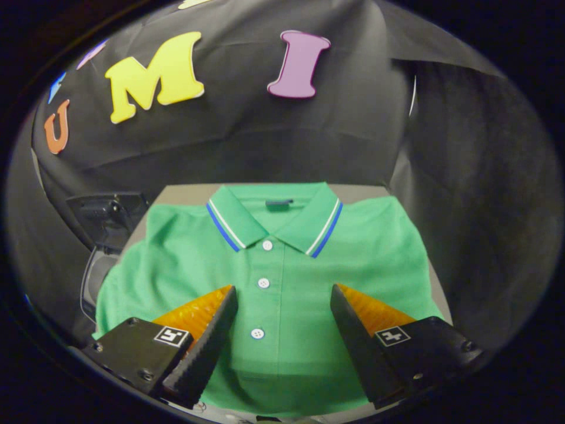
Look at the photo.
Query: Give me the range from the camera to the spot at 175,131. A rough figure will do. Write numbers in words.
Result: forty-seven centimetres
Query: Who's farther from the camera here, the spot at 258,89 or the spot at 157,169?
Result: the spot at 157,169
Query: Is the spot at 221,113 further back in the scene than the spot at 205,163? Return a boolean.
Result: false
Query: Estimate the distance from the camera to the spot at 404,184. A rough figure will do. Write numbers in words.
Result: fifty-two centimetres
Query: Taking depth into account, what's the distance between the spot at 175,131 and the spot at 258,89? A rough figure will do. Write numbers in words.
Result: twenty-nine centimetres
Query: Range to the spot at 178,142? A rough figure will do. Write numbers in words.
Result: fifty-one centimetres
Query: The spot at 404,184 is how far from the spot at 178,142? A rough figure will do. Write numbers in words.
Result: seventy-five centimetres
